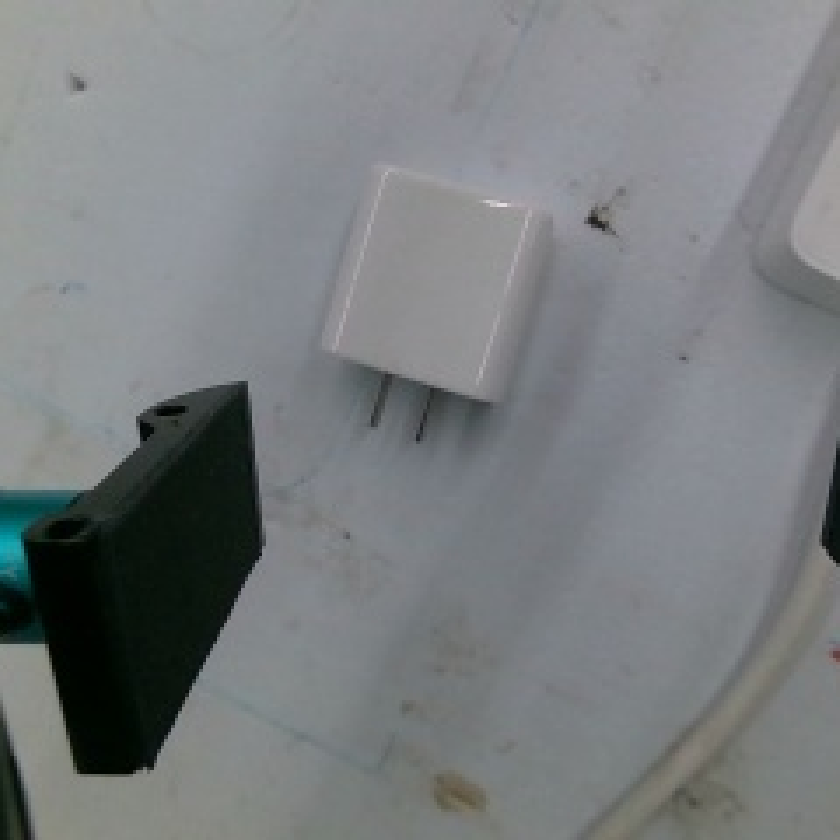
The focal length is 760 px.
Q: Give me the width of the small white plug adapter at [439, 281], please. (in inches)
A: 2.0 in
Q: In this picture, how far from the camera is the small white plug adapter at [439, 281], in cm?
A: 19.7 cm
